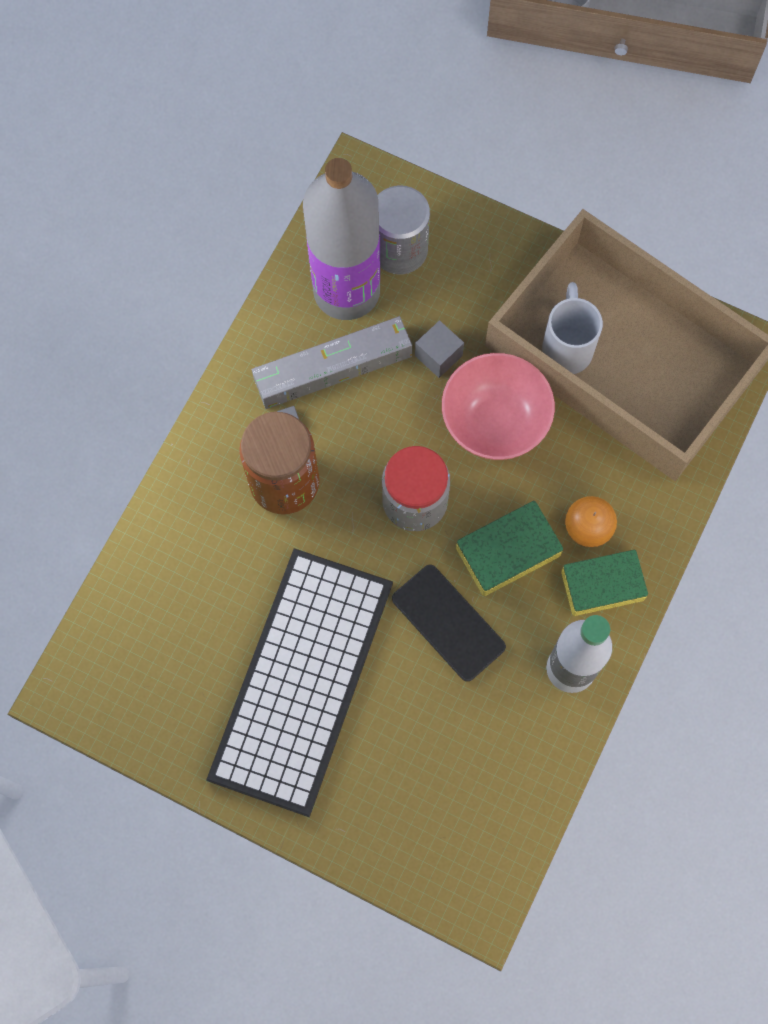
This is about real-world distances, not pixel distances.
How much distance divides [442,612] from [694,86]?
1.744 metres

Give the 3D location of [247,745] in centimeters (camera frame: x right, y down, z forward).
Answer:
(-16.2, 27.7, 176.2)

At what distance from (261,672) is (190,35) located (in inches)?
72.35

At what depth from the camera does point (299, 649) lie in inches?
70.66

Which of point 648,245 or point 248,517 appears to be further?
point 648,245

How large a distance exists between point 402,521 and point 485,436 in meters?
0.165

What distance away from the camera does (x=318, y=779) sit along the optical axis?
1.753m

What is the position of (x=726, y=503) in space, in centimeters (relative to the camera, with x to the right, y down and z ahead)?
(65.8, -1.6, 285.2)

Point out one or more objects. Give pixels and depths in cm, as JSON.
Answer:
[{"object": "keyboard", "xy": [300, 682], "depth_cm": 178.6}]

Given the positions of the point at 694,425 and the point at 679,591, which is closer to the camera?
the point at 694,425

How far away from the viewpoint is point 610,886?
2651 millimetres

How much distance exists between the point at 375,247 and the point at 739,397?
1.665ft

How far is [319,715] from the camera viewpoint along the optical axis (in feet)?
5.813

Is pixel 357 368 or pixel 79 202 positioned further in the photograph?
pixel 79 202

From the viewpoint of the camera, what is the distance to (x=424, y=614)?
181.5 cm

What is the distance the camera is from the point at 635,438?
72.52 inches

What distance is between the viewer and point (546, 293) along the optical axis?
6.368ft

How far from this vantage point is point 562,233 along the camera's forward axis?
1886mm
